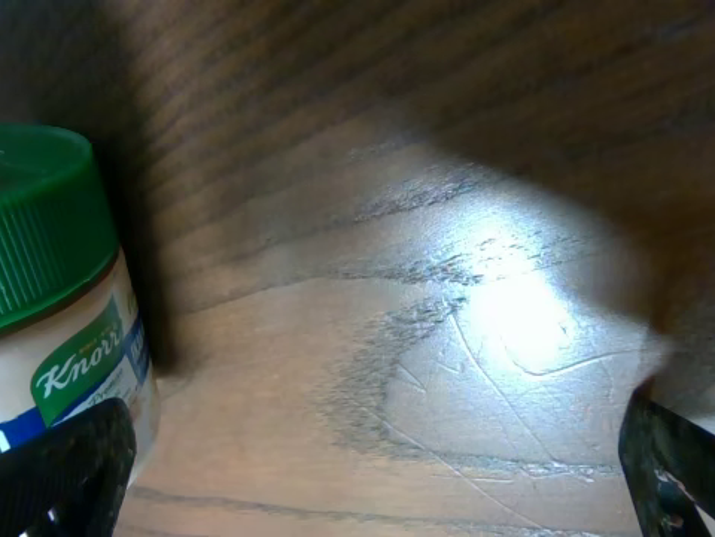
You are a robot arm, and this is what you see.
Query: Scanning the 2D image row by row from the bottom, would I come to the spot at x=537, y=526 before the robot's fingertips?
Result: yes
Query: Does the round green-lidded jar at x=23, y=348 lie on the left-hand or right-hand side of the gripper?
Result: left
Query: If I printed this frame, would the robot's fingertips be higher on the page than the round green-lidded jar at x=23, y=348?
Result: no
